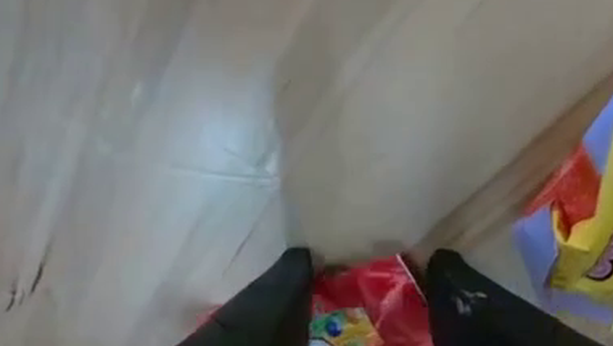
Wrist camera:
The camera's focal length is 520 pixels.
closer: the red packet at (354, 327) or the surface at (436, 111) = surface at (436, 111)
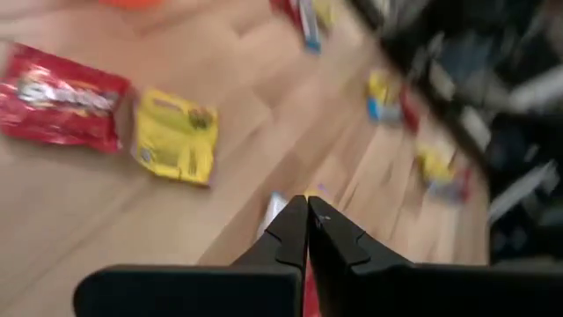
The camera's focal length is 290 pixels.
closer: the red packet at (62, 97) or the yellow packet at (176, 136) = red packet
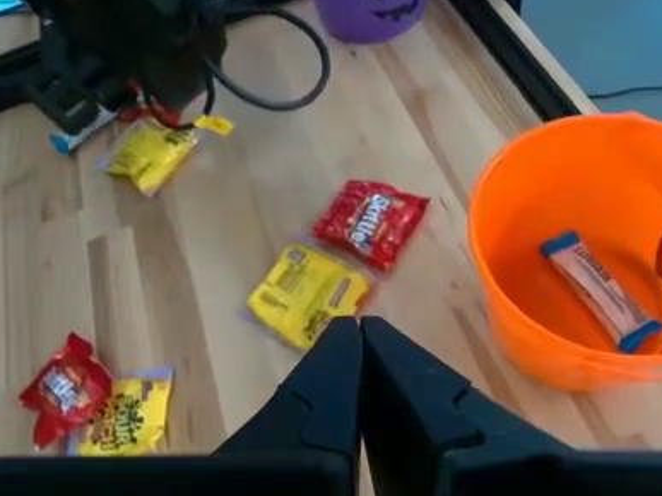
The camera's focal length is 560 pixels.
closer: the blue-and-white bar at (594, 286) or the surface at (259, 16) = blue-and-white bar at (594, 286)
